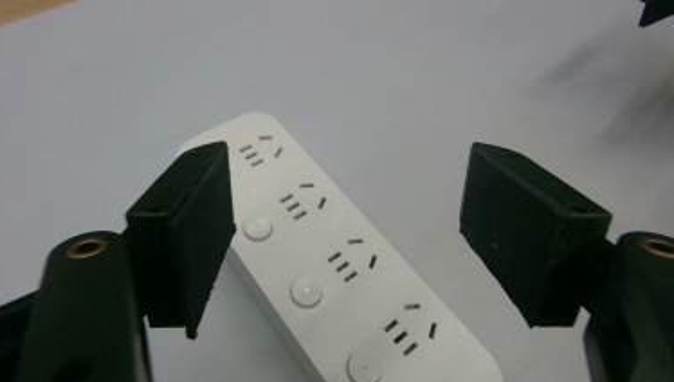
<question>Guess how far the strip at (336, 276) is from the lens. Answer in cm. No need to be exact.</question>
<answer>Its depth is about 19 centimeters.</answer>
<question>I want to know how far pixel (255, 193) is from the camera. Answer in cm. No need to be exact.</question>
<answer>It's 21 centimeters away.</answer>
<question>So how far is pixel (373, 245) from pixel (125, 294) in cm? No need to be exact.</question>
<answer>Around 15 centimeters.</answer>
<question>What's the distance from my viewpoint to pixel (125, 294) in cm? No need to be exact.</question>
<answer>6 centimeters, roughly.</answer>
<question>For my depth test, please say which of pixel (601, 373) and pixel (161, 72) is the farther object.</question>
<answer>Looks like pixel (161, 72).</answer>
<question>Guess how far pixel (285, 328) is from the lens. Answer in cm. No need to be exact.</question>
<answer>Roughly 18 centimeters from the viewpoint.</answer>
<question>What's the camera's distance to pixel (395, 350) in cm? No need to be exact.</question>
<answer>The camera is 18 centimeters from pixel (395, 350).</answer>
